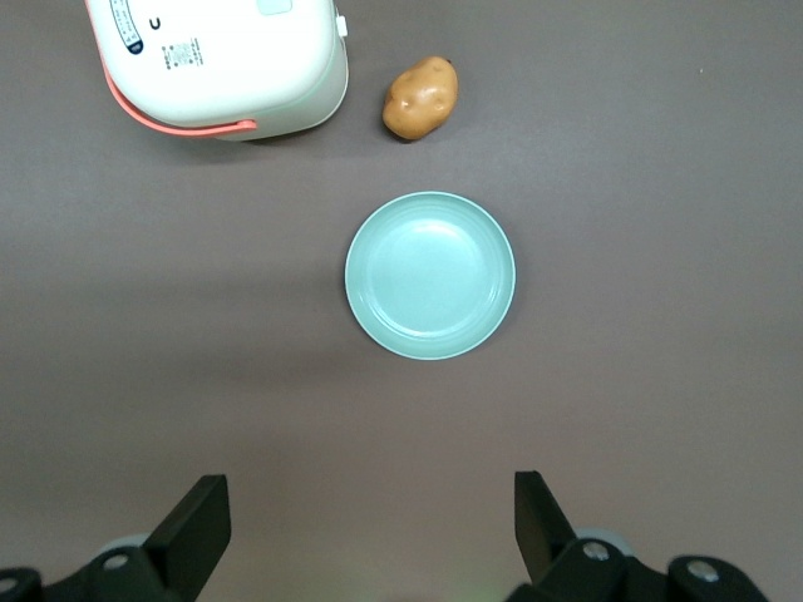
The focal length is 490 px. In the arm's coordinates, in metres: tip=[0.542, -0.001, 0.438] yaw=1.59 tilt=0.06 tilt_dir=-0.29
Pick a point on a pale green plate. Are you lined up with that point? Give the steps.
Pale green plate: at (430, 275)
Spot straight below the gripper: (407, 278)
Error right in the image ~ 0.028 m
Error up in the image ~ 0.002 m
Image right, in the arm's axes = (cos(yaw), sin(yaw)) = (cos(1.59), sin(1.59)) = (-0.019, 1.000)
Image up, in the arm's axes = (-sin(yaw), cos(yaw)) = (-1.000, -0.019)
Move = error right * image right + error up * image up = 0.028 * (-0.019, 1.000) + 0.002 * (-1.000, -0.019) = (-0.003, 0.028) m
Goal = tip + move = (0.542, -0.001) + (-0.003, 0.028) = (0.539, 0.027) m
Length of the move = sqrt((-0.003)**2 + 0.028**2) = 0.028 m
Lined up (within 0.02 m)? 0.028 >= 0.02, so no
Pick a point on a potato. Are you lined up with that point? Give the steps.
Potato: at (422, 98)
Spot straight below the gripper: (407, 278)
Error right in the image ~ 0.021 m
Error up in the image ~ 0.194 m
Image right, in the arm's axes = (cos(yaw), sin(yaw)) = (cos(1.59), sin(1.59)) = (-0.019, 1.000)
Image up, in the arm's axes = (-sin(yaw), cos(yaw)) = (-1.000, -0.019)
Move = error right * image right + error up * image up = 0.021 * (-0.019, 1.000) + 0.194 * (-1.000, -0.019) = (-0.194, 0.017) m
Goal = tip + move = (0.542, -0.001) + (-0.194, 0.017) = (0.348, 0.016) m
Length of the move = sqrt((-0.194)**2 + 0.017**2) = 0.195 m
Lined up (within 0.02 m)? 0.195 >= 0.02, so no
